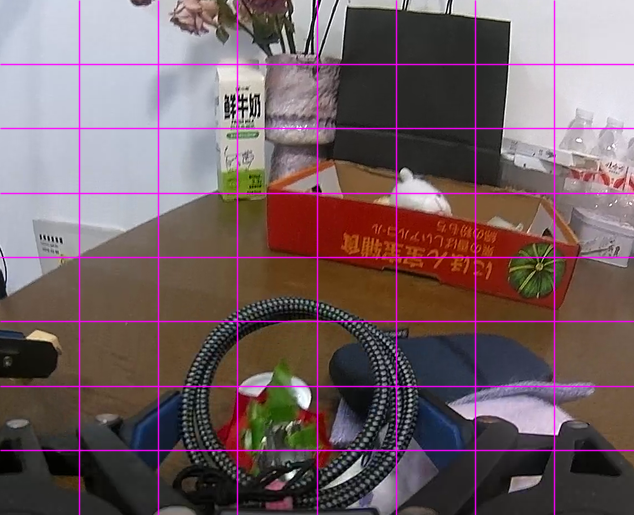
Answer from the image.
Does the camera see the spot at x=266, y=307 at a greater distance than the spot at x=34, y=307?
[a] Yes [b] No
b
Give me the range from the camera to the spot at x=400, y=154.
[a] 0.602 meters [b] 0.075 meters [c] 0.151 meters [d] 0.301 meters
a
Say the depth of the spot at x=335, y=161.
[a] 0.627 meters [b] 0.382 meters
a
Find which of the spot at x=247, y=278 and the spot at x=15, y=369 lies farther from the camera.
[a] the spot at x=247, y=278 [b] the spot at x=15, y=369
a
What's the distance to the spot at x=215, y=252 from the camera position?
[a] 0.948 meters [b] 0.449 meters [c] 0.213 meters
b
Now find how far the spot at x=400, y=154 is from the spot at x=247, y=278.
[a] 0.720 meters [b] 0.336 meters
b
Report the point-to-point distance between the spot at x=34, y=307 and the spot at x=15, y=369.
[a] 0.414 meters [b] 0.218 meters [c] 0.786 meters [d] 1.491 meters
b
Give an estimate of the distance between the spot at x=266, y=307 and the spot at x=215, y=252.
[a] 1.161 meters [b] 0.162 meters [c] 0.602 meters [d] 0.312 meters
d
